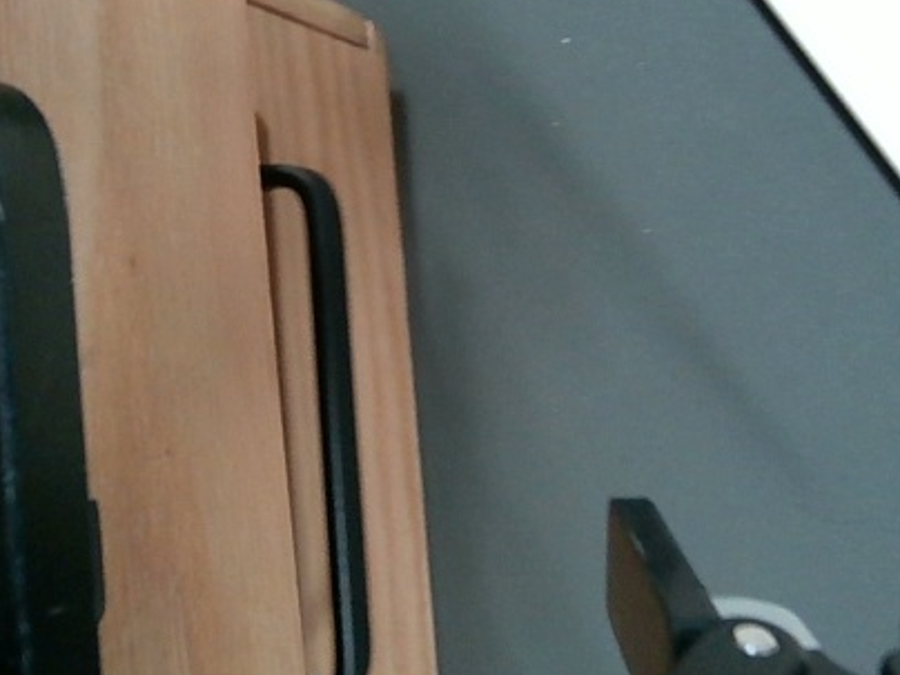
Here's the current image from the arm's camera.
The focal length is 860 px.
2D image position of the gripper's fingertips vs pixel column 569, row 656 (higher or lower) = Higher.
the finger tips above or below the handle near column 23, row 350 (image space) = Below.
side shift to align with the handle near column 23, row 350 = 41 millimetres to the left.
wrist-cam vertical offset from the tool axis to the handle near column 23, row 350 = 40 millimetres up.
